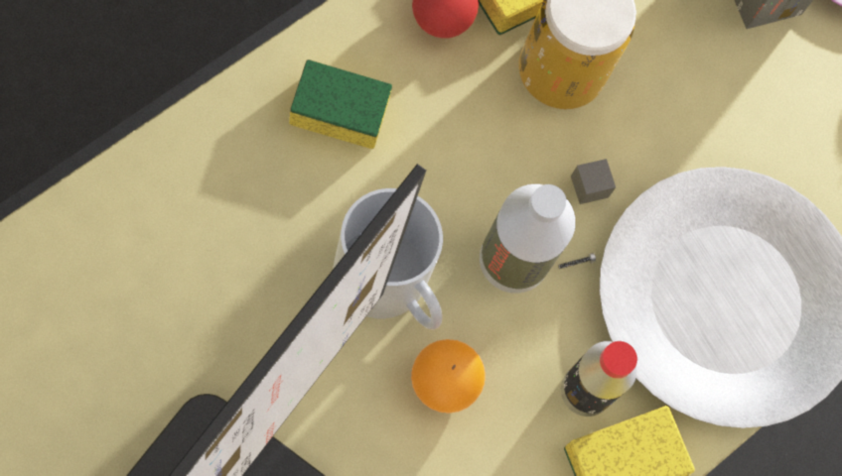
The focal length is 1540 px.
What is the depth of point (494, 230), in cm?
136.5
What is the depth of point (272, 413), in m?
1.16
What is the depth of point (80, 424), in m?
1.36
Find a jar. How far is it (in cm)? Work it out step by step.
Pixel: (575, 50)
Opposite edges: (531, 27), (616, 64)
Size in the image = √((616 − 531)² + (64 − 27)²) = 93 px
Actual size ≈ 8.6 cm
Distance from the camera = focal length × actual size ÷ size in the image = 1540 × 8.6 ÷ 93 = 142.4 cm
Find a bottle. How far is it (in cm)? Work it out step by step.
Pixel: (600, 378)
Opposite edges: (580, 357), (619, 396)
Size in the image = √((619 − 580)² + (396 − 357)²) = 55 px
Actual size ≈ 4.7 cm
Distance from the camera = focal length × actual size ÷ size in the image = 1540 × 4.7 ÷ 55 = 131.6 cm
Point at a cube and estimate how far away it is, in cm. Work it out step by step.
Pixel: (593, 181)
Opposite edges: (574, 186), (611, 176)
Size in the image = √((611 − 574)² + (186 − 176)²) = 38 px
Actual size ≈ 3.7 cm
Distance from the camera = focal length × actual size ÷ size in the image = 1540 × 3.7 ÷ 38 = 149.9 cm
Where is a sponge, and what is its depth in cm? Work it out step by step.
Pixel: (340, 104)
Opposite edges: (296, 91), (384, 117)
Size in the image = √((384 − 296)² + (117 − 91)²) = 92 px
Actual size ≈ 8.6 cm
Distance from the camera = focal length × actual size ÷ size in the image = 1540 × 8.6 ÷ 92 = 144.0 cm
